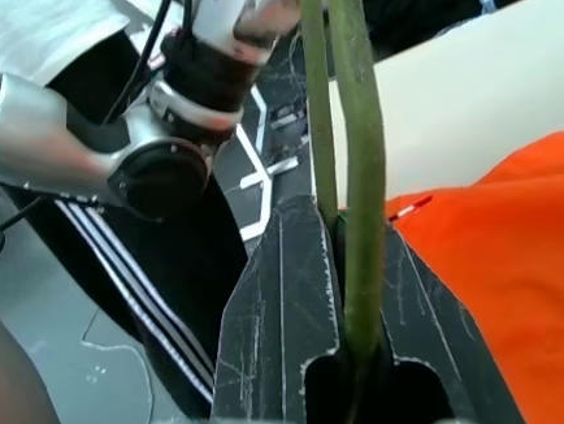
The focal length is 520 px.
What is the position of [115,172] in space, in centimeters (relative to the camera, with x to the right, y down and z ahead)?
(-11.3, -2.7, 34.8)

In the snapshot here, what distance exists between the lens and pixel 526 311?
10.38 inches

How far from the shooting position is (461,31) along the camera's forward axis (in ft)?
2.19

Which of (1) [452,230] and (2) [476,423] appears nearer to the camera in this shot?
(2) [476,423]

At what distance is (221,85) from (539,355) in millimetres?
230

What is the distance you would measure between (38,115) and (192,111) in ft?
0.32

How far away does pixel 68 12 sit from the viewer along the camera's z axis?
715 mm

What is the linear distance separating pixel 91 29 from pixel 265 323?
29.73 inches

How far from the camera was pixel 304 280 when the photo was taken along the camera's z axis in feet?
0.22

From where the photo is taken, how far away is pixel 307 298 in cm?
6.5

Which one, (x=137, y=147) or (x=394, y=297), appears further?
(x=137, y=147)

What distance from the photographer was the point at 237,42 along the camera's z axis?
11.78 inches

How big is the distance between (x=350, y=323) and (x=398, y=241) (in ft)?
0.05

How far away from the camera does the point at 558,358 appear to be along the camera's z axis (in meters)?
0.24

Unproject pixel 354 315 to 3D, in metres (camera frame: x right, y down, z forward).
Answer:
(0.009, 0.013, 0.065)

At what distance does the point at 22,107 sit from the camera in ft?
1.03

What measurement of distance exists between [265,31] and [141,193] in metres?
0.14

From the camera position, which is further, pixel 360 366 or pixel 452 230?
pixel 452 230

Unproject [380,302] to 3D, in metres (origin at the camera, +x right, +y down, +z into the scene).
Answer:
(0.012, 0.011, 0.065)

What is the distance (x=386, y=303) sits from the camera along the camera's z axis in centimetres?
6.5

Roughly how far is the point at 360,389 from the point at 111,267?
30.02 inches
